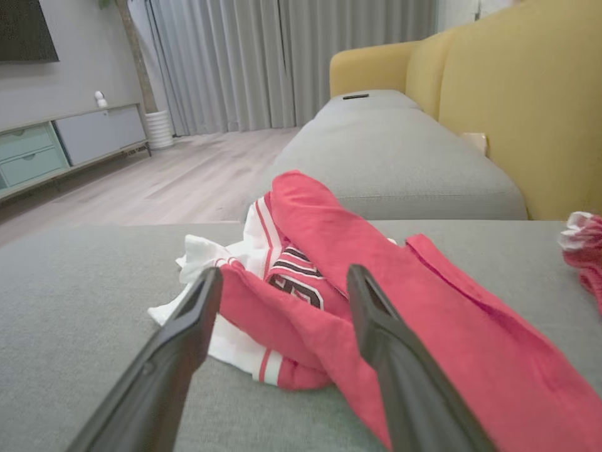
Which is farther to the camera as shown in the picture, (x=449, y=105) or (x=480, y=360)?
(x=449, y=105)

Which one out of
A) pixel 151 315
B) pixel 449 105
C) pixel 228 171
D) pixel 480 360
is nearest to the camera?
pixel 480 360

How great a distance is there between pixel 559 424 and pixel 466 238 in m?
0.221

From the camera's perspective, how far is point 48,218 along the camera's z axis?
66.23 inches

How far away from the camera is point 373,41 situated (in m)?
3.351

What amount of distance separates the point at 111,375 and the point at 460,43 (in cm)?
144.0

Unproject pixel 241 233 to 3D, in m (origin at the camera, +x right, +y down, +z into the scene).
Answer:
(-0.080, 0.010, 0.406)

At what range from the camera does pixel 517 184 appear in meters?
0.667

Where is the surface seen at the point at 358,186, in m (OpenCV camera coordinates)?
(0.112, -0.077, 0.625)

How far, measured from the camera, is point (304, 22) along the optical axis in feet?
11.031

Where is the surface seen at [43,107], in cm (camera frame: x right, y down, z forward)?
(-200.0, -93.2, 229.2)

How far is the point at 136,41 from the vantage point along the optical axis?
3077 mm

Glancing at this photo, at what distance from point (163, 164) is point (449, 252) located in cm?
275.1

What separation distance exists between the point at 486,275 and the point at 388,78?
270.0cm

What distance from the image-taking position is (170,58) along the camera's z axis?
3698 millimetres

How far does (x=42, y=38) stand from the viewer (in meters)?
2.195

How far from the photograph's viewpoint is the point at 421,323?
0.182 metres

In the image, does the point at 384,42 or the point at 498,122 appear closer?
the point at 498,122

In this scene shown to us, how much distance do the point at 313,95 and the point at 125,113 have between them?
2.007 m

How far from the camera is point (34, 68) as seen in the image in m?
2.211

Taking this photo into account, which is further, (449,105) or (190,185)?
(190,185)

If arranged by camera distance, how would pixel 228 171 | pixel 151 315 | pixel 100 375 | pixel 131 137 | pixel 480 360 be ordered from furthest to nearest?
1. pixel 131 137
2. pixel 228 171
3. pixel 151 315
4. pixel 100 375
5. pixel 480 360

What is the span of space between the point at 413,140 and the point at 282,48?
125.24 inches
